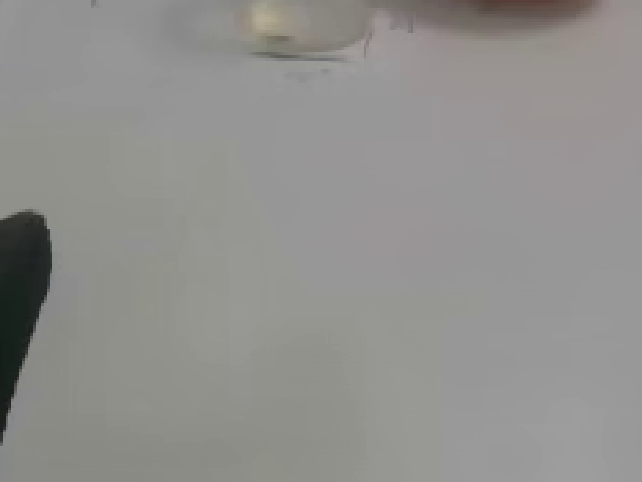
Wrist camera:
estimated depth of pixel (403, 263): 341 millimetres
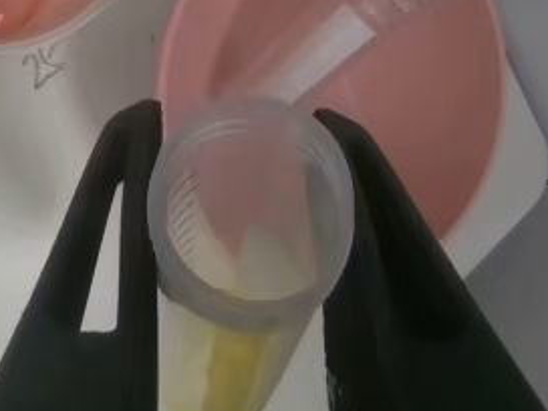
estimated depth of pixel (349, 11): 250 millimetres
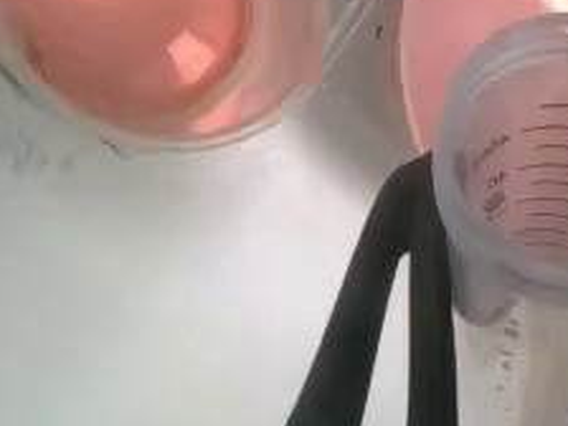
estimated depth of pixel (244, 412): 320 millimetres
